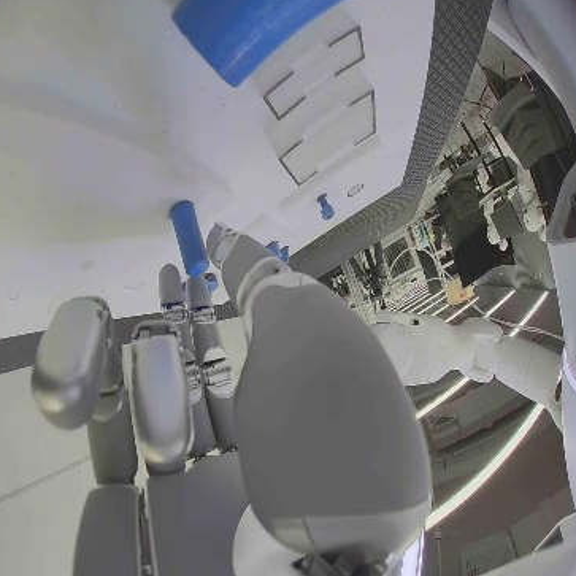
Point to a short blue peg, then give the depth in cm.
188,235, 12cm

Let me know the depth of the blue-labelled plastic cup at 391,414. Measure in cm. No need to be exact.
Not found.

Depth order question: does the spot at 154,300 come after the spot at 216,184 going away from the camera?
Yes.

